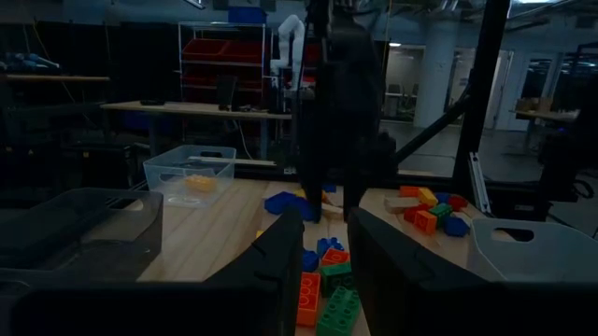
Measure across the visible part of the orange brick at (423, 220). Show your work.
Real size ≈ 4.2 cm
Opposite edges: (415, 216), (435, 227)
Size in pixels = √((435 - 415)² + (227 - 216)²) = 23 px
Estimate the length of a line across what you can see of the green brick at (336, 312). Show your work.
Real size ≈ 3.2 cm
Opposite edges: (325, 309), (355, 319)
Size in pixels = √((355 - 325)² + (319 - 309)²) = 32 px
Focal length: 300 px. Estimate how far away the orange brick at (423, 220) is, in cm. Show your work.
Distance = focal length × real size / size in pixels = 300 × 4.2 / 23 = 54.8 cm
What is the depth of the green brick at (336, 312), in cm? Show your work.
Distance = focal length × real size / size in pixels = 300 × 3.2 / 32 = 30.0 cm
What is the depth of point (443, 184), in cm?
77.0
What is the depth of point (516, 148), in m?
3.68
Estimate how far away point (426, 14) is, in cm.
394.1
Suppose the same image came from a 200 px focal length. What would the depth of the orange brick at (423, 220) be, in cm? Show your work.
Distance = focal length × real size / size in pixels = 200 × 4.2 / 23 = 36.5 cm
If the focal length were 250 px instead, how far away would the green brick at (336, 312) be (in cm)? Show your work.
Distance = focal length × real size / size in pixels = 250 × 3.2 / 32 = 25.0 cm
